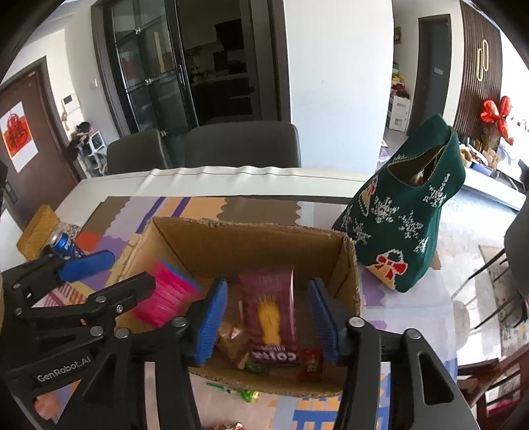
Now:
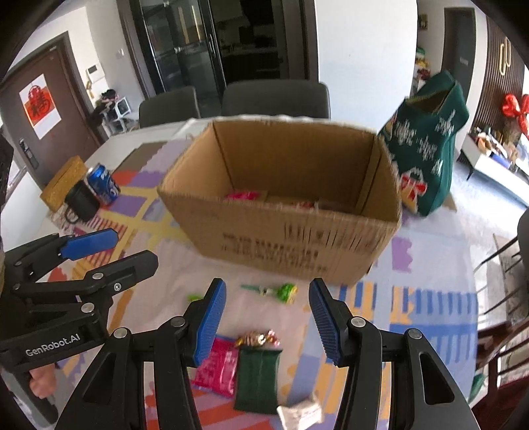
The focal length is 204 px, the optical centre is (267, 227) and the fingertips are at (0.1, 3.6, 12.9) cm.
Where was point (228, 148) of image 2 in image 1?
[178, 243]
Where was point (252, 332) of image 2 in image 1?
[221, 425]
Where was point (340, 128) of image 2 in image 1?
[300, 231]
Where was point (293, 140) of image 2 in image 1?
[245, 242]
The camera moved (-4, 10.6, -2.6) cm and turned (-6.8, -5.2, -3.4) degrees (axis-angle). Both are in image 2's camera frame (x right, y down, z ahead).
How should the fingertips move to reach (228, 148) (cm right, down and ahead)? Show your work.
In image 1: (178, 243)
Lens distortion: too large to triangulate
Estimated depth ≈ 29.7 cm
Right of the camera ≈ -6.0 cm
Down from the camera ≈ -12.4 cm
Offset = (right, down, depth) - fingertips = (-6.0, -12.4, 29.7) - (0.1, 3.6, 12.9) = (-6.1, -16.0, 16.8) cm
If I closed now, would that point be between the fingertips? no
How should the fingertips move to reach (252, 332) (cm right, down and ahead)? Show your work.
In image 1: (221, 425)
Lens distortion: too large to triangulate
Estimated depth ≈ 22.9 cm
Right of the camera ≈ -1.8 cm
Down from the camera ≈ 12.9 cm
Offset = (right, down, depth) - fingertips = (-1.8, 12.9, 22.9) - (0.1, 3.6, 12.9) = (-1.9, 9.3, 10.0) cm
If I closed now, would that point be between the fingertips? no
